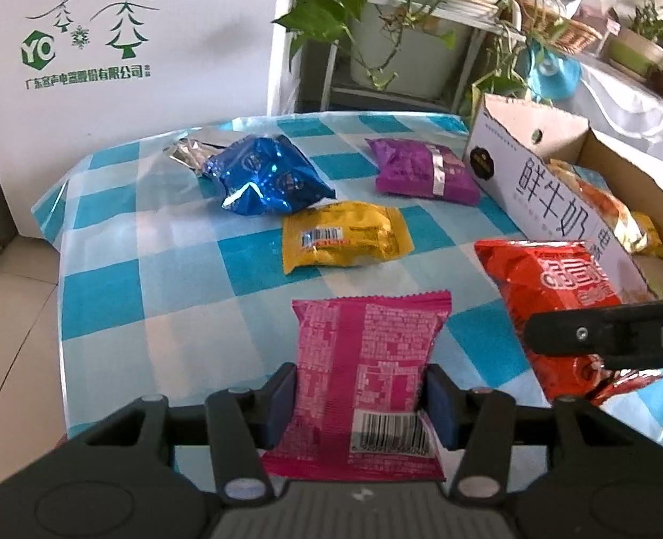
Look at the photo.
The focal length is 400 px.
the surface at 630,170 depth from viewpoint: 35.5 centimeters.
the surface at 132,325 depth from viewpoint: 20.4 centimeters.
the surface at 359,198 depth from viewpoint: 32.3 centimeters.
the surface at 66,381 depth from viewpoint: 17.3 centimeters.
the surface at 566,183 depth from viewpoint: 26.1 centimeters.
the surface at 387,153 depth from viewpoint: 35.3 centimeters.
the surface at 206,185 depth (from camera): 31.7 centimeters.
